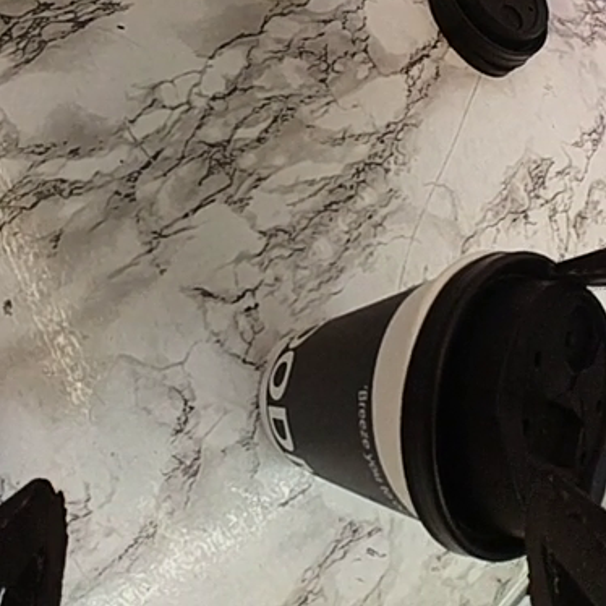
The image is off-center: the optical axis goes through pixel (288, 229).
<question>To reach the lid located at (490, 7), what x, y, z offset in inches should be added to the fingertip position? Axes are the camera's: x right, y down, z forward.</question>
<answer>(5.1, -7.7, 8.8)</answer>
